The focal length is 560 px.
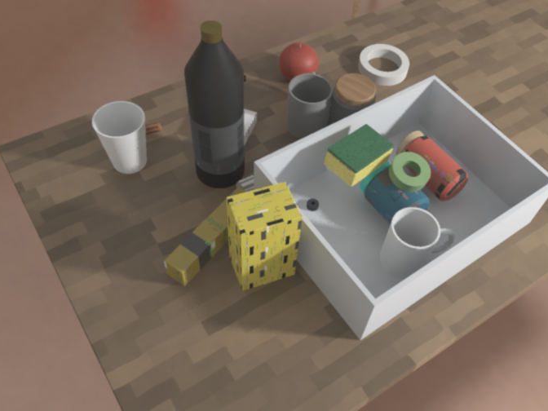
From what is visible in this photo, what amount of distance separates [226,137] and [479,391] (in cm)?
123.7

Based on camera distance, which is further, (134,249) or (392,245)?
(134,249)

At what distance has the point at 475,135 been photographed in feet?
3.280

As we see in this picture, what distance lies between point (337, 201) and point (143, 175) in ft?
1.150

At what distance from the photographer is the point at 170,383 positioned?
31.66 inches

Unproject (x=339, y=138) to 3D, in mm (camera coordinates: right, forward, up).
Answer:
(116, 979, 118)

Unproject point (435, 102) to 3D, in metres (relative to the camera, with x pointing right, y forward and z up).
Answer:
(0.308, 1.050, 0.197)

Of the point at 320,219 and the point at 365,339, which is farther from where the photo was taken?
the point at 320,219

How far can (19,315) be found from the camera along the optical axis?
176.8 centimetres

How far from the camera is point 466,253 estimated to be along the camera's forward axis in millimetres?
859

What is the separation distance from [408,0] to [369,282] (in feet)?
2.645

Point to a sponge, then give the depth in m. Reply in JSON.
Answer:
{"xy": [358, 154], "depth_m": 0.907}

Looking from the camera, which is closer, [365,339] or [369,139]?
[365,339]

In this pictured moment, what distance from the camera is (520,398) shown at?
5.439ft

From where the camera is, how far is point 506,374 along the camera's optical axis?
169.9 cm

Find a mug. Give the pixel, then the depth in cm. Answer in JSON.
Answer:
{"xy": [305, 112], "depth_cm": 102.8}

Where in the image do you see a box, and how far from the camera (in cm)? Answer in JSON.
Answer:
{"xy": [200, 245], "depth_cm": 88.9}

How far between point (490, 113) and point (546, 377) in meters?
0.995

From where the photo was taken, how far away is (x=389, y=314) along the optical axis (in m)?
0.841

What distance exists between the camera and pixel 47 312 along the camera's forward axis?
5.829 ft
